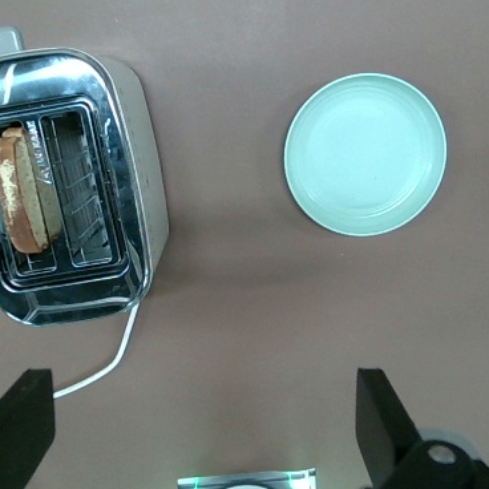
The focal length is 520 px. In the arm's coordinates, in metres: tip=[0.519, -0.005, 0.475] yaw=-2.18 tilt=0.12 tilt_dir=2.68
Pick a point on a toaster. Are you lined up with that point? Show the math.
Toaster: at (77, 105)
Spot straight below the gripper: (223, 153)
Error right in the picture ≈ -0.121 m
Error up in the picture ≈ 0.073 m
Picture right, in the arm's axes = (cos(yaw), sin(yaw)) = (cos(-2.18), sin(-2.18)) = (-0.572, -0.820)
Picture up, in the arm's axes = (-sin(yaw), cos(yaw)) = (0.820, -0.572)
Move = error right * picture right + error up * picture up = -0.121 * (-0.572, -0.820) + 0.073 * (0.820, -0.572) = (0.129, 0.057) m
Goal = tip + move = (0.519, -0.005) + (0.129, 0.057) = (0.648, 0.052) m
Distance to move = sqrt(0.129^2 + 0.057^2) = 0.141 m
Lined up (within 0.02 m)? 0.141 >= 0.02, so no
